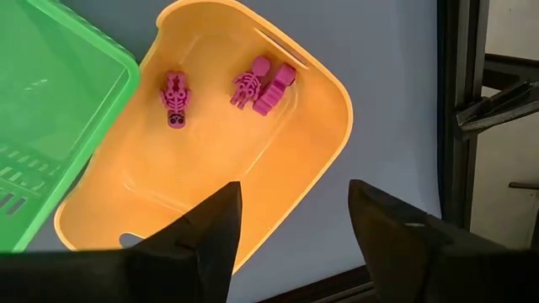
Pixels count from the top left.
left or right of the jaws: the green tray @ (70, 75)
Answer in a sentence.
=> That's left.
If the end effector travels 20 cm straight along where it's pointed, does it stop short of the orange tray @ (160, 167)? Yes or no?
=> no
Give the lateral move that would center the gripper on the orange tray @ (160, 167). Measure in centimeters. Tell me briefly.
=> 8.6 cm left, approximately.
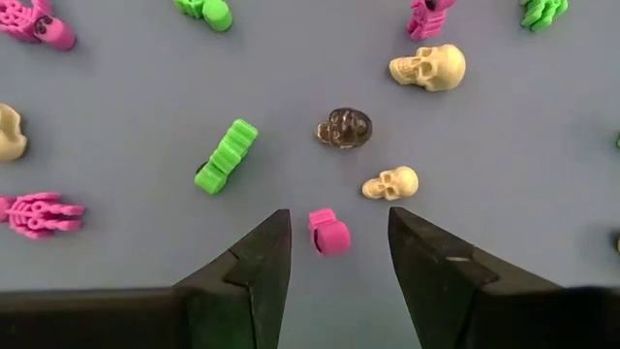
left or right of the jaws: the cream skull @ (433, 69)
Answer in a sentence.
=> That's right.
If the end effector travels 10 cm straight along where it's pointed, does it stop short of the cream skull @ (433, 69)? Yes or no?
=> no
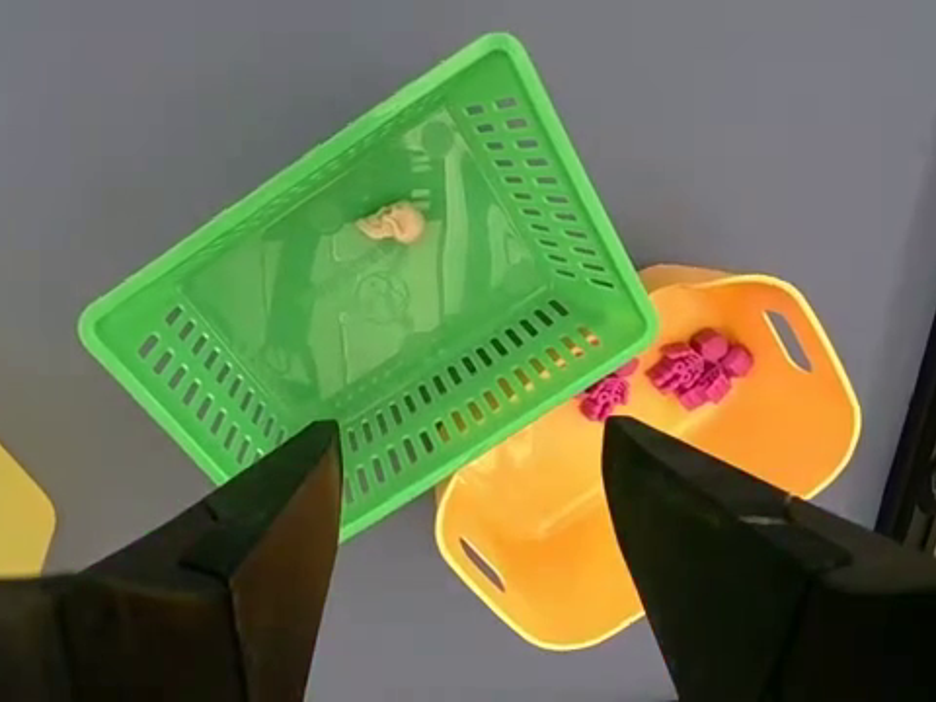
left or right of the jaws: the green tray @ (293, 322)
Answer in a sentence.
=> That's left.
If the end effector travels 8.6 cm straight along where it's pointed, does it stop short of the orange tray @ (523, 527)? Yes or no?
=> yes
